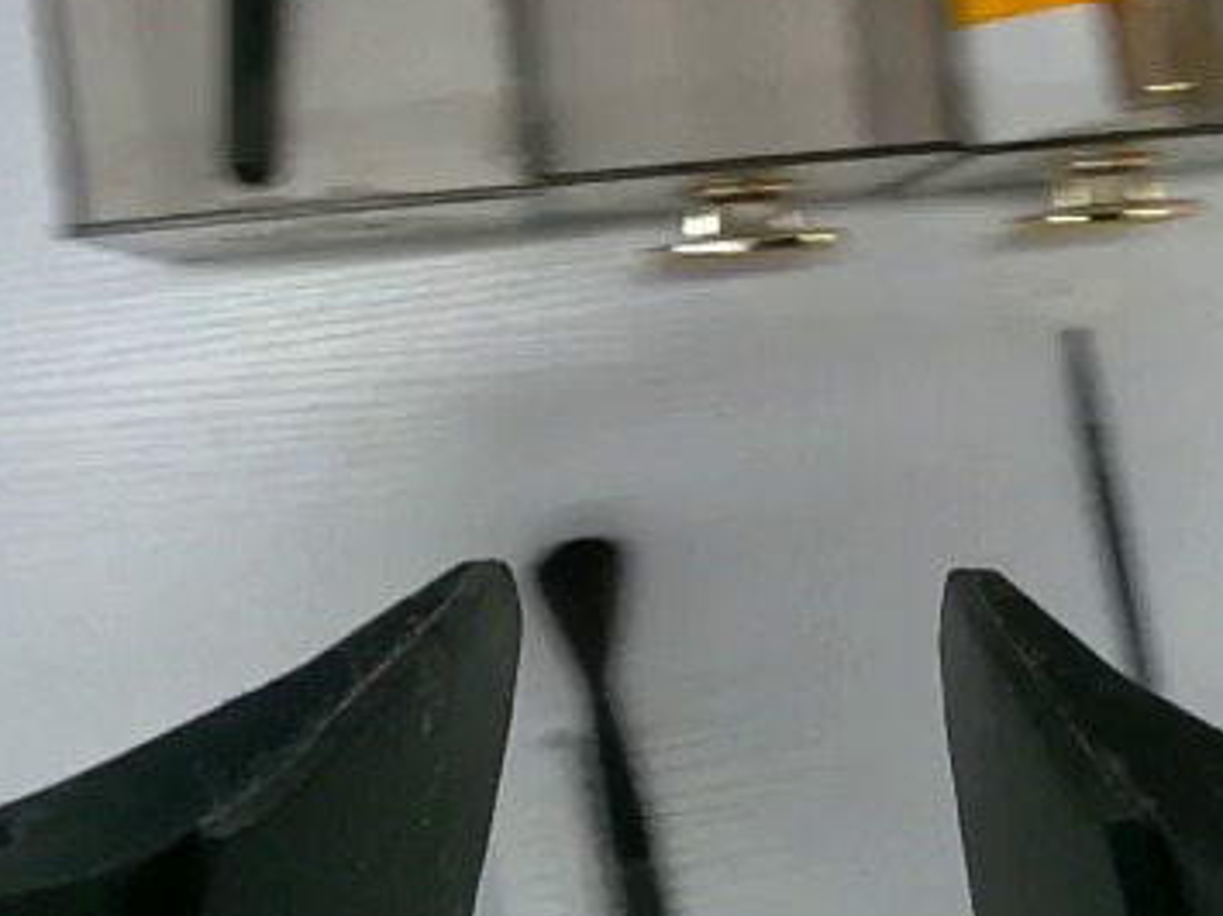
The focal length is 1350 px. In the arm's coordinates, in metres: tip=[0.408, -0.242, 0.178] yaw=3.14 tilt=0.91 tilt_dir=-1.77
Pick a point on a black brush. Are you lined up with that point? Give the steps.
Black brush: at (580, 573)
Going straight down, the gripper lands at: (585, 516)
Gap right in the picture ≈ -0.002 m
Gap up in the picture ≈ -0.011 m
Picture right, in the arm's axes = (cos(yaw), sin(yaw)) = (cos(3.14), sin(3.14)) = (-1.000, 0.002)
Picture up, in the arm's axes = (-sin(yaw), cos(yaw)) = (-0.002, -1.000)
Move = gap right × picture right + gap up × picture up = -0.002 × (-1.000, 0.002) + (-0.011) × (-0.002, -1.000) = (0.002, 0.011) m
Goal = tip + move = (0.408, -0.242) + (0.002, 0.011) = (0.410, -0.231) m
Distance to move = √(0.002² + 0.011²) = 0.011 m
Lined up (within 0.02 m)? 0.011 < 0.02, so yes
